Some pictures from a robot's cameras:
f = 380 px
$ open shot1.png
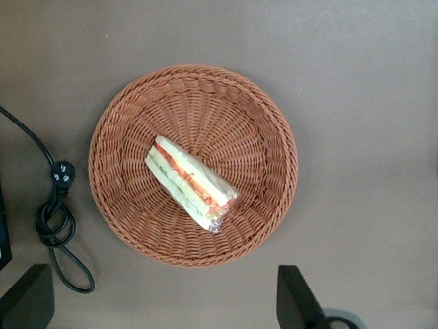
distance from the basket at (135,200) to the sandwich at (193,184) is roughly 136 millimetres
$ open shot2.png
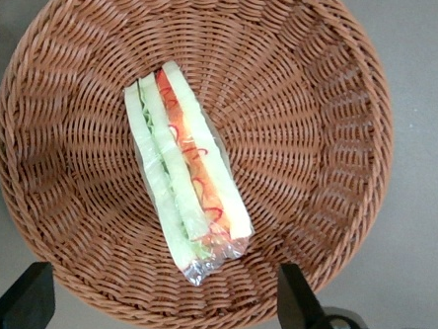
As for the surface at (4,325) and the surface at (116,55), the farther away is the surface at (116,55).
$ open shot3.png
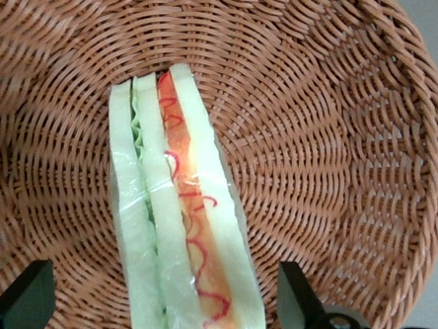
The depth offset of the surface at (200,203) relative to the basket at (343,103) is -80 millimetres.
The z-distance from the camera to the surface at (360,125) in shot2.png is 294 millimetres.
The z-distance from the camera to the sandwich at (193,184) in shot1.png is 493 millimetres.
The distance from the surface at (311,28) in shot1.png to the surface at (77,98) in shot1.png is 354 millimetres.
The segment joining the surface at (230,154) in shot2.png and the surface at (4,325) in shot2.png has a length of 226 millimetres.
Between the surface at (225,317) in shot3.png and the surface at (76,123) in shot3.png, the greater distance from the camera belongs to the surface at (76,123) in shot3.png.
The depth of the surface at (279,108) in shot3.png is 240 millimetres.
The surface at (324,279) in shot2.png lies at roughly 303 millimetres from the camera.
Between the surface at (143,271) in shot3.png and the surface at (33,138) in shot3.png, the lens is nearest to the surface at (143,271) in shot3.png.
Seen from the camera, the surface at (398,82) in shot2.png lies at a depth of 338 millimetres.
